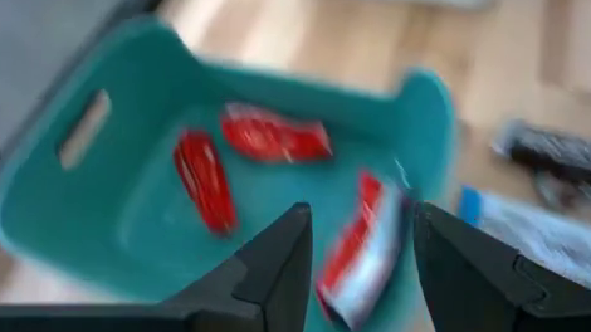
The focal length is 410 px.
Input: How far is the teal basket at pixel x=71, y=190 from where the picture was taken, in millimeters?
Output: Its depth is about 239 mm.
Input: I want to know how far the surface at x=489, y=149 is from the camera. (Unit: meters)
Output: Maybe 0.250 m.
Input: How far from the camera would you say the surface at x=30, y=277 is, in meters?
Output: 0.274 m, roughly.
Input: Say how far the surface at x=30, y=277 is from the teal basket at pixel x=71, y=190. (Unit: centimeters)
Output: About 7.9 cm apart.
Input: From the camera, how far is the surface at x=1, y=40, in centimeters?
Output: Depth: 178.6 cm.
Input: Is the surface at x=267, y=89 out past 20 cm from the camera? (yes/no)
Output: Yes
